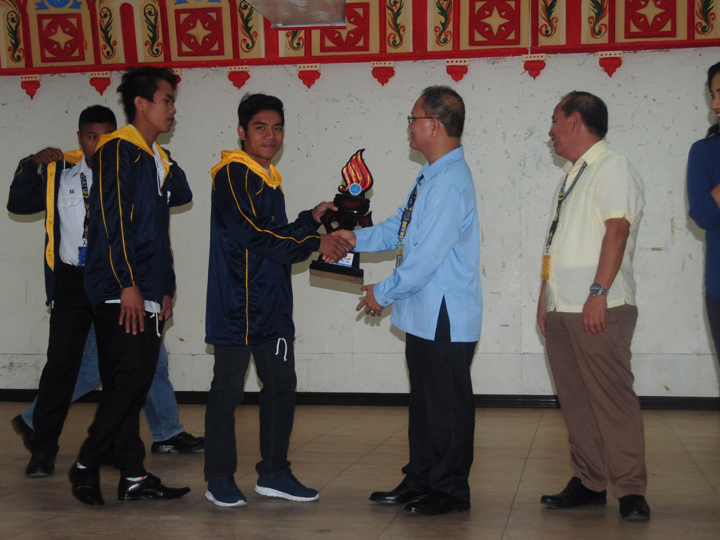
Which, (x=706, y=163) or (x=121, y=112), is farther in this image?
(x=121, y=112)

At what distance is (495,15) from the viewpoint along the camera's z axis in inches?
231

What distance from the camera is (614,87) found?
5969 mm

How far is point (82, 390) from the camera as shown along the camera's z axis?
4.37m

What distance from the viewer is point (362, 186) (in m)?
3.66

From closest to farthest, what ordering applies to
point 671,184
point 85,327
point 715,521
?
point 715,521 < point 85,327 < point 671,184

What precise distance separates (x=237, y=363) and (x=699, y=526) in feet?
6.23

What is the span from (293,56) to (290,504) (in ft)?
12.5

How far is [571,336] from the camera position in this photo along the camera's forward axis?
330cm

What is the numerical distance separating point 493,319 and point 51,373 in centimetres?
332

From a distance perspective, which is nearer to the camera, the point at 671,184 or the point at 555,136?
the point at 555,136

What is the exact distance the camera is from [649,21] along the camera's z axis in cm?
579

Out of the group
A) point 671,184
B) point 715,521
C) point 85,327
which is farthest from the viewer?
point 671,184

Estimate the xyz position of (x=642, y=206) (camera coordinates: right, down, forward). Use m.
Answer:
(1.13, -0.25, 3.28)

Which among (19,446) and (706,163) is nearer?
(706,163)

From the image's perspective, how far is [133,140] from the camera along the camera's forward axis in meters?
3.28

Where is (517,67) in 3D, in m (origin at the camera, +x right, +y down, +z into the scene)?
(1.17, -1.51, 6.04)

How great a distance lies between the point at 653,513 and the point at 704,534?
30cm

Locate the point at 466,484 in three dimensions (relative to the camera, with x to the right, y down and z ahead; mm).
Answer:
(431, 875, 3290)

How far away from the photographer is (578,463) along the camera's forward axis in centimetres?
344

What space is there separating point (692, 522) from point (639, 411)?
46cm

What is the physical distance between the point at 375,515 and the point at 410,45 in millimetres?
3856

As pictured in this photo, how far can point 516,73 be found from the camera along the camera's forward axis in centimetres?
604
